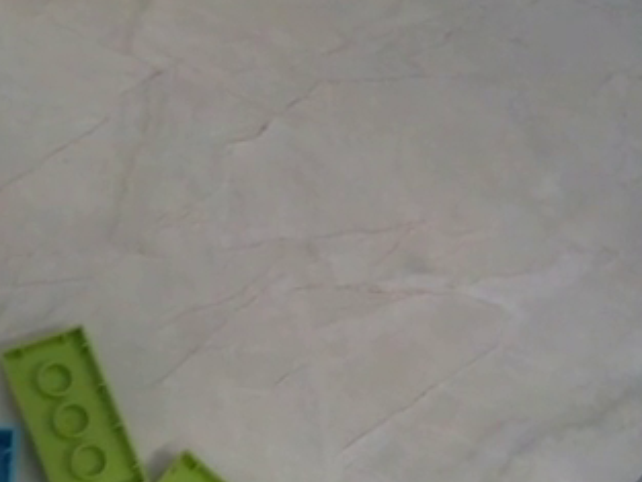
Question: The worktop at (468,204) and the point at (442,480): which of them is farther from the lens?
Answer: worktop at (468,204)

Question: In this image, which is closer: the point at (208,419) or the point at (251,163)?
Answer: point at (208,419)

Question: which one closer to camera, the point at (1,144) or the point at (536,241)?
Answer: point at (1,144)

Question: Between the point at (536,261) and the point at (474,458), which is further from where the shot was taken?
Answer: point at (536,261)

